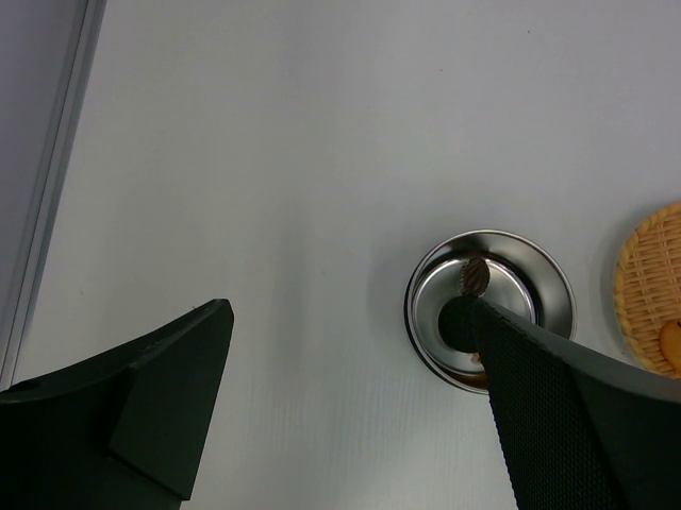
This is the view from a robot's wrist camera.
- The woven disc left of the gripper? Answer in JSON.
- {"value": false}
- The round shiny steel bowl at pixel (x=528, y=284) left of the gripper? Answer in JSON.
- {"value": false}
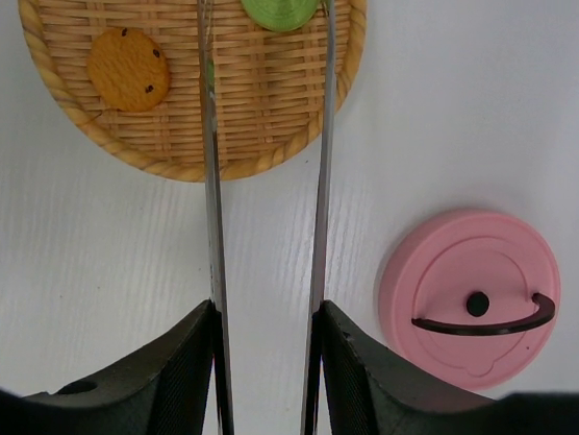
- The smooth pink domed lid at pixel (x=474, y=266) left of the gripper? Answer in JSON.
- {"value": false}
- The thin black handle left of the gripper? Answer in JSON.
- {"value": false}
